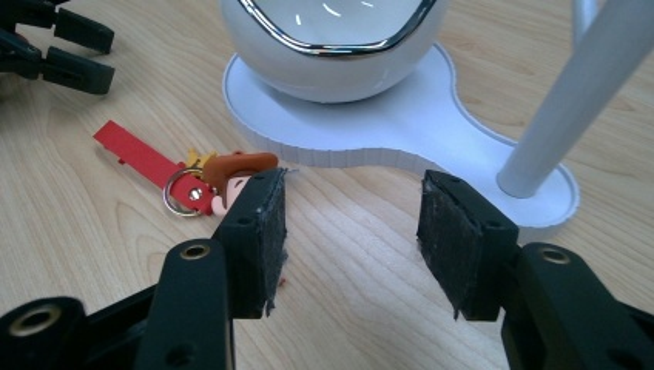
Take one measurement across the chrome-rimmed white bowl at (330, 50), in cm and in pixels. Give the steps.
True size ≈ 10.4 cm
Edge pixels: (238, 51), (426, 51)
Size in the image = 426 - 238 = 188 px
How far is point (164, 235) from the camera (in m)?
0.184
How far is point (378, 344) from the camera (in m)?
0.145
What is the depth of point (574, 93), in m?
0.124
